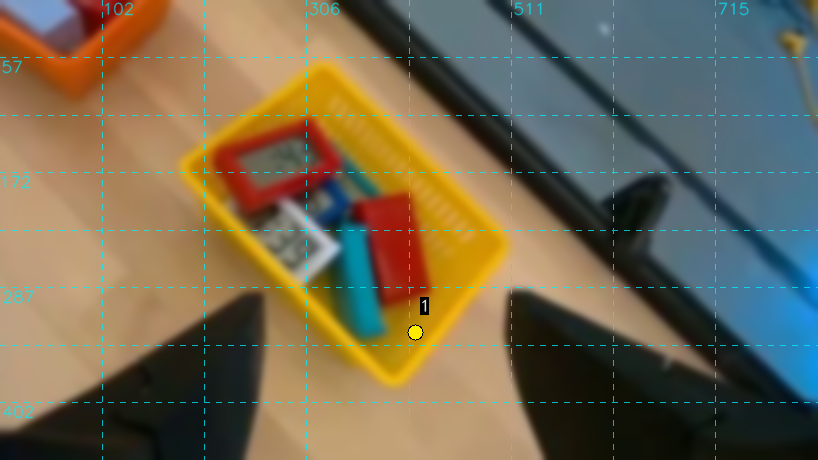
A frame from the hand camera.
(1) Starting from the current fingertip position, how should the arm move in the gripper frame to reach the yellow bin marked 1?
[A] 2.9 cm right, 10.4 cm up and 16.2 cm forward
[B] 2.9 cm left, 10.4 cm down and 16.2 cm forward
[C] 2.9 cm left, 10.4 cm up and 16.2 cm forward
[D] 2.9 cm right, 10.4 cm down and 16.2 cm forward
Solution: D
